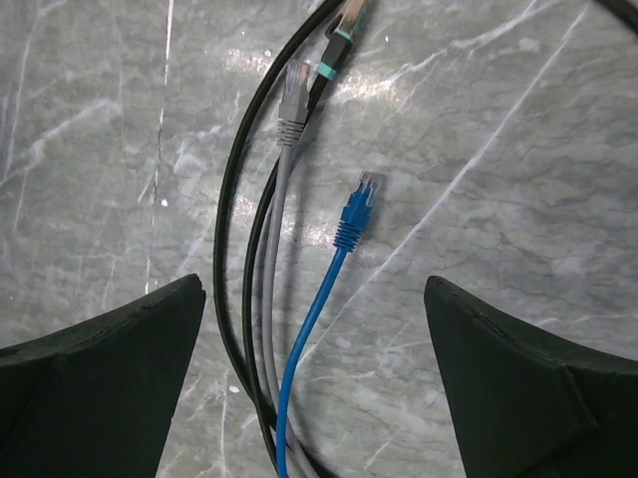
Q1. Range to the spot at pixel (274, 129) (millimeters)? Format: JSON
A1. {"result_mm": 228}

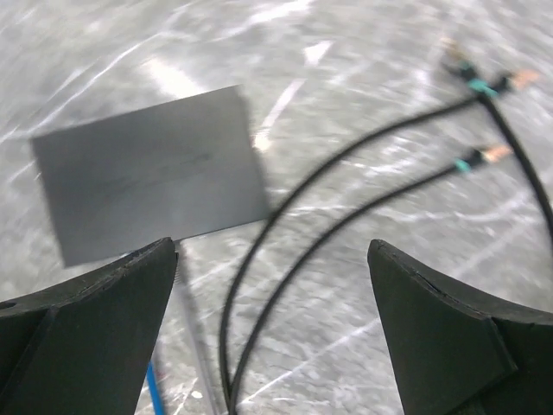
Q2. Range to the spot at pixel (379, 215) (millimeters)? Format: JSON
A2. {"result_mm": 275}

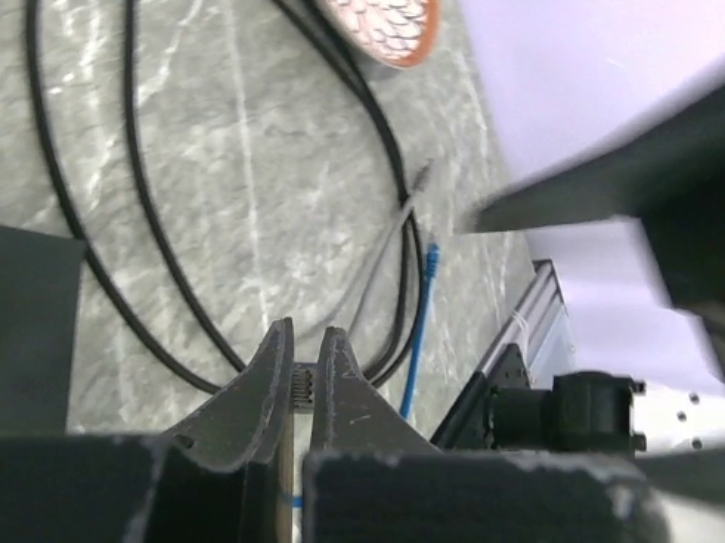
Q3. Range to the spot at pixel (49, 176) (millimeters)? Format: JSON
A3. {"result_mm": 273}

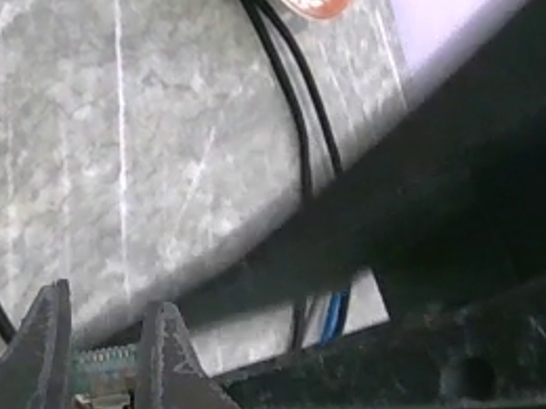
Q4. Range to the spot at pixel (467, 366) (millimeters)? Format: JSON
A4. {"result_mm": 139}

